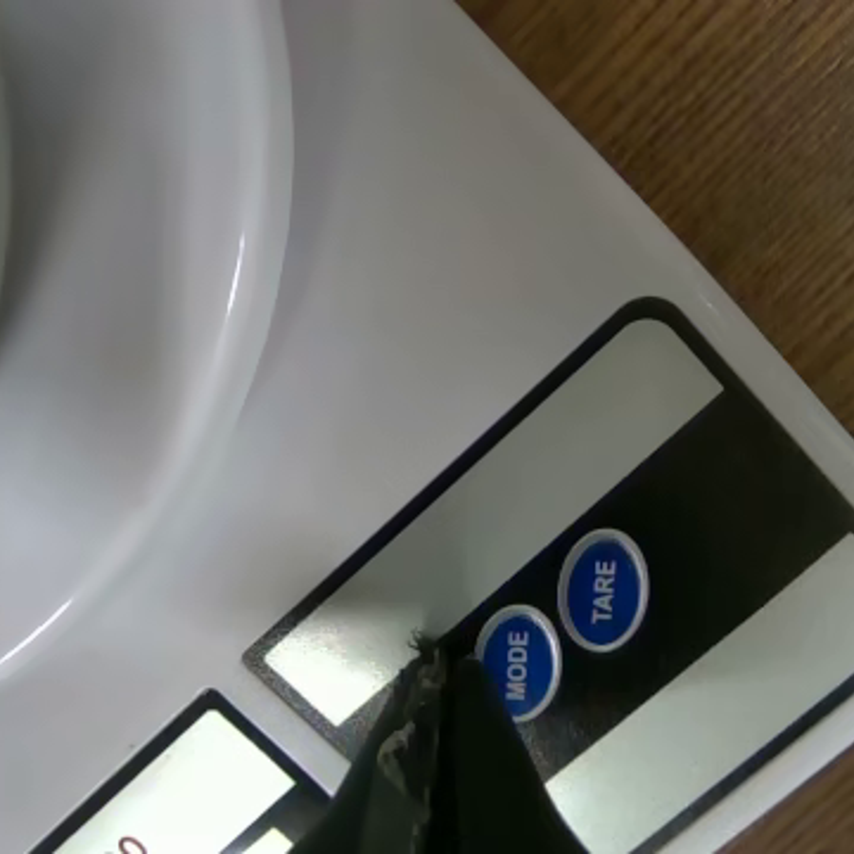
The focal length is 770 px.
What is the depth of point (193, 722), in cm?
9.9
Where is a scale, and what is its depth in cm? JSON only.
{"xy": [532, 416], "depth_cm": 9.2}
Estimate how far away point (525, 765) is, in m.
0.068
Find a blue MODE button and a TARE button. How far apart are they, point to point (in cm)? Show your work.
Blue MODE button: at (515, 644), depth ≈ 9.6 cm
TARE button: at (606, 580), depth ≈ 9.5 cm
Offset across the image ≈ 1.4 cm
Depth offset = 9.6 - 9.5 = 0.1 cm
Total distance = √(offset across the image² + depth offset²) = √(1.4² + 0.1²) = 1.4 cm
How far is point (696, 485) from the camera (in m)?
0.093
